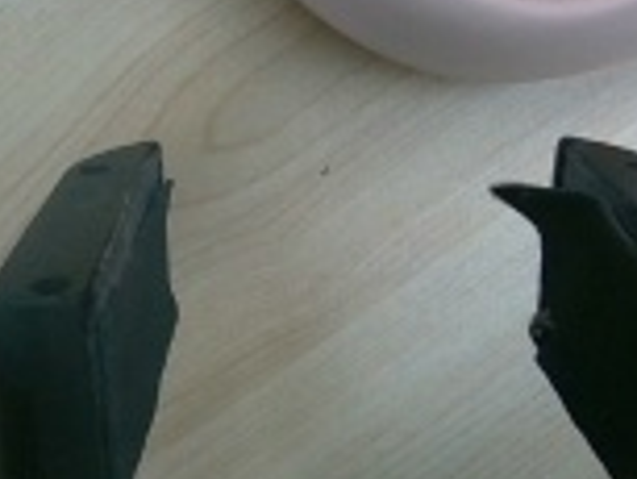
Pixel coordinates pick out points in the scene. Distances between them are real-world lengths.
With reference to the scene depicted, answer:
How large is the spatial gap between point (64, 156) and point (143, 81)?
0.071 ft

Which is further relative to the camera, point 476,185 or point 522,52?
point 476,185

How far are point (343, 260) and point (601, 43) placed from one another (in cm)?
6.5

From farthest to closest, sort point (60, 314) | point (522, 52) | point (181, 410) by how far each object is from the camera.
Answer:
point (181, 410)
point (522, 52)
point (60, 314)

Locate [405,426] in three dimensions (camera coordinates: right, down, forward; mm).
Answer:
(18, 40, 191)

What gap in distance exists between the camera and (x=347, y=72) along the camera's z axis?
182mm

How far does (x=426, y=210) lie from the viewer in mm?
187

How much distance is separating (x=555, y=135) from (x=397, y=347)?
0.181 ft

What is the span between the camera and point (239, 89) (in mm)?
180

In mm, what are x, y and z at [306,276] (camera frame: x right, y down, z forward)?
(-3, 8, 186)

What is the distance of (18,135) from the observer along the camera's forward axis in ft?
0.578

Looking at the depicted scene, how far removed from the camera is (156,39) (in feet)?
0.581

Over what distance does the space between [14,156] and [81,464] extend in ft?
0.361

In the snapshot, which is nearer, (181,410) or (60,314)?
(60,314)

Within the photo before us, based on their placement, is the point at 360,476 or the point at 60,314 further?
the point at 360,476

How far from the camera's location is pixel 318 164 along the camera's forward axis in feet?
0.602

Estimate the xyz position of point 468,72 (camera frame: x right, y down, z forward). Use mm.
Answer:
(28, -32, 172)

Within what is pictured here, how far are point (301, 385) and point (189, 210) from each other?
43 millimetres

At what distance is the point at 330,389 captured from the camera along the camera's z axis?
0.618 ft

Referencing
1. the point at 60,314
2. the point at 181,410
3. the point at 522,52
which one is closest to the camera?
the point at 60,314

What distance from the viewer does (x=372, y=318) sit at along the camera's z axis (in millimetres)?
188

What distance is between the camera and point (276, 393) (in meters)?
0.187

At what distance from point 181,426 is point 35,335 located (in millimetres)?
112
